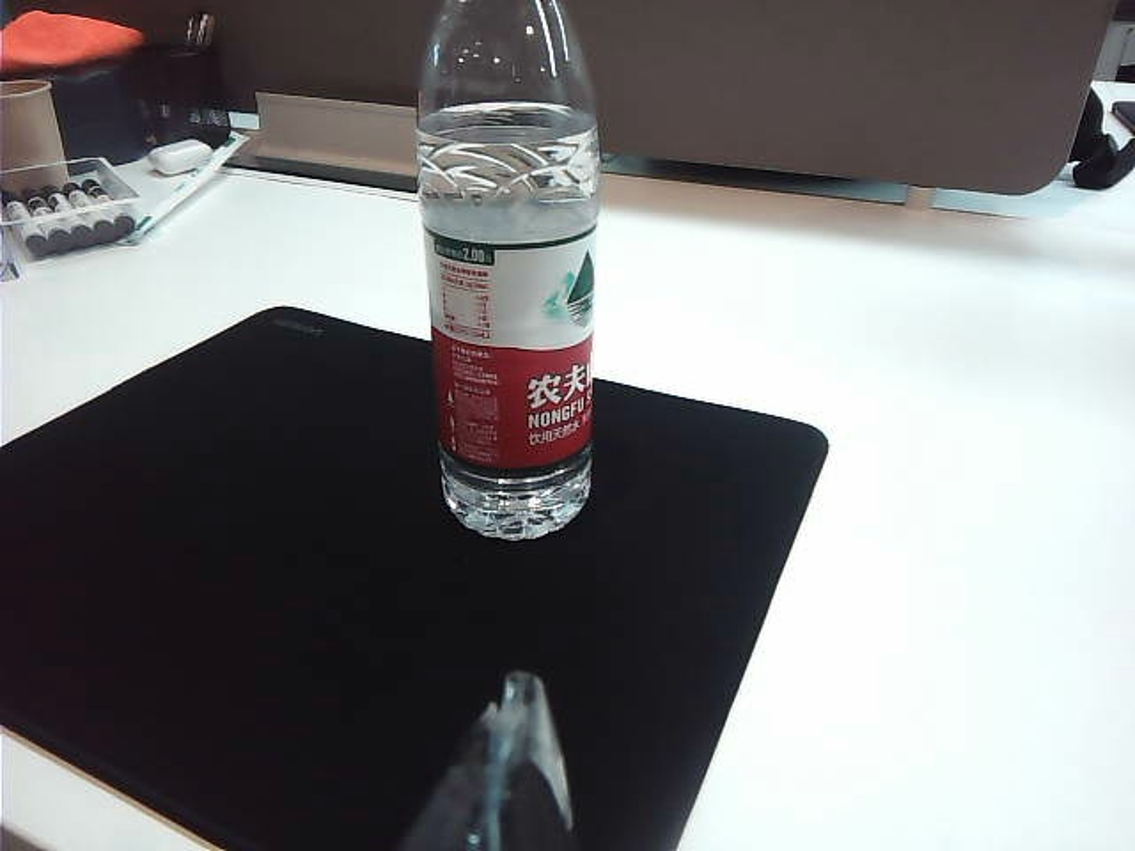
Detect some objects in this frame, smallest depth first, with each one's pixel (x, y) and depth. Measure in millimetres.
- clear plastic water bottle: [509, 140], 257 mm
- black mouse pad: [242, 596], 304 mm
- marker pen: [32, 238], 599 mm
- marker pen: [61, 240], 612 mm
- marker pen: [82, 233], 621 mm
- marker pen: [101, 222], 624 mm
- marker pen: [125, 222], 635 mm
- brown paper cup: [29, 126], 699 mm
- black headphones: [1100, 162], 732 mm
- clear plastic tray: [75, 171], 740 mm
- orange cloth: [38, 39], 786 mm
- black mesh pen holder: [183, 85], 862 mm

